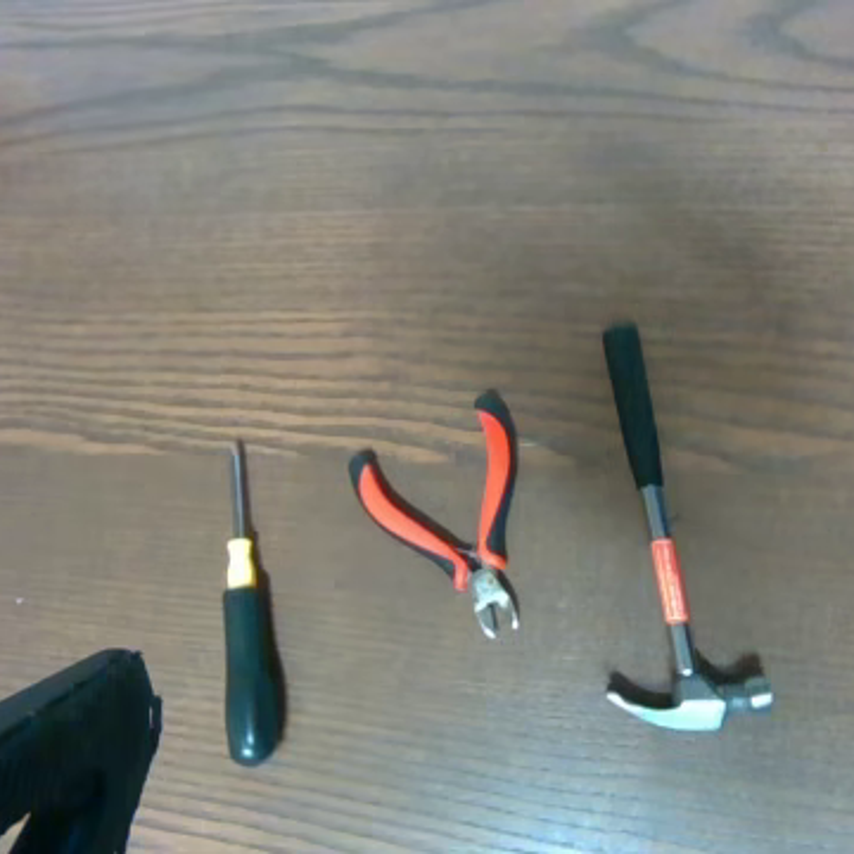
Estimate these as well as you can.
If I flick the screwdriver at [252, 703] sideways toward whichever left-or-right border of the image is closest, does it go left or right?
Left.
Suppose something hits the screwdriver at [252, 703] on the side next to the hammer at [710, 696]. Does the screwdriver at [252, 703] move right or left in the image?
Left.
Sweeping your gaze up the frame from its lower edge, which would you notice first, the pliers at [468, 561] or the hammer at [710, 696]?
The hammer.
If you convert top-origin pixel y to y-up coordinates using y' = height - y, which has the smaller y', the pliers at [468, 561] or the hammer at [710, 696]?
The hammer.
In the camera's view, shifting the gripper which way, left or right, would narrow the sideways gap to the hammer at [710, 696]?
Right.
